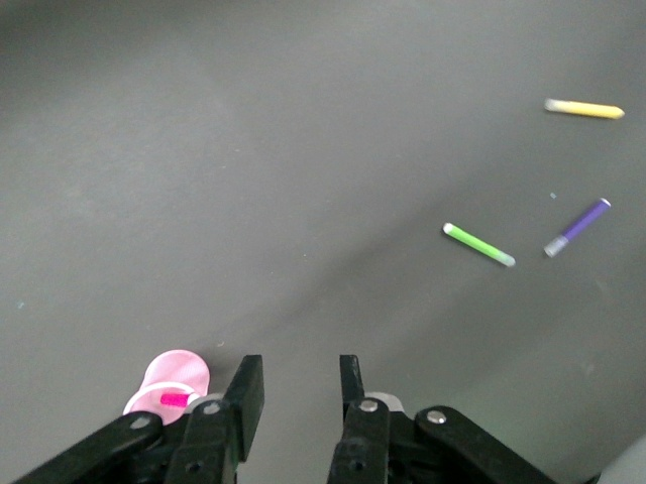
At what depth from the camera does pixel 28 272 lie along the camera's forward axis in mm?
465

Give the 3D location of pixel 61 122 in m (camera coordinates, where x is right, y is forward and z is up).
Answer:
(-0.307, 0.449, 0.144)

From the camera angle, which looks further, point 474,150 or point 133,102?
point 474,150

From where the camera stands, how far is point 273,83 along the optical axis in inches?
19.51

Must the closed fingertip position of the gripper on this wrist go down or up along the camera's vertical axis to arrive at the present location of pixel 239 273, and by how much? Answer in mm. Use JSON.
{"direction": "up", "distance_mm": 26}

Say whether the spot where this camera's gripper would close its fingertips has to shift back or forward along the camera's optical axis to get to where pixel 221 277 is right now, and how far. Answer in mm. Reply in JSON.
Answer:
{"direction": "forward", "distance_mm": 353}

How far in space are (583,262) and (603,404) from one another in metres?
0.276

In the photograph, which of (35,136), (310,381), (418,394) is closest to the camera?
(35,136)

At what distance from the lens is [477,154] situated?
0.575m

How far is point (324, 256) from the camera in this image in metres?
0.545

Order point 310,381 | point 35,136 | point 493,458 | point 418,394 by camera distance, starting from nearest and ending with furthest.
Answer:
point 493,458
point 35,136
point 310,381
point 418,394

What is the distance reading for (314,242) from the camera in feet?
1.769

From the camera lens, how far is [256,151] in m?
0.504

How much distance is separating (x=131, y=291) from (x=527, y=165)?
1.947 feet

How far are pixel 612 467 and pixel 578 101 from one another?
670 millimetres

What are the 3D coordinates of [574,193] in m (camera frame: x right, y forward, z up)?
(0.400, 0.623, 0.086)

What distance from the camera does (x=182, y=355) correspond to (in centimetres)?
51.2

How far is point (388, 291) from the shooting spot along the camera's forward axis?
0.575 m

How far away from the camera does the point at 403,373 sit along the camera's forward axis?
601mm

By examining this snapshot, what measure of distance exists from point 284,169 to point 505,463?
1.514 feet

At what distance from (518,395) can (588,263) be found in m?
0.252

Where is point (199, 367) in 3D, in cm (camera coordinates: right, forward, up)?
(-16.5, 50.9, -15.8)

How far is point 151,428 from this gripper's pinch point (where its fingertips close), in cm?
6.8

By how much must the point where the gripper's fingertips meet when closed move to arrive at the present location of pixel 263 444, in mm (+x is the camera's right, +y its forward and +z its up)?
(-80, 402, -226)

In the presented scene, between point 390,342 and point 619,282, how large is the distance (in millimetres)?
427

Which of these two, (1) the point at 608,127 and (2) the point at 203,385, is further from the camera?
(1) the point at 608,127

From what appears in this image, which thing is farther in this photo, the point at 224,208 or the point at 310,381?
the point at 310,381
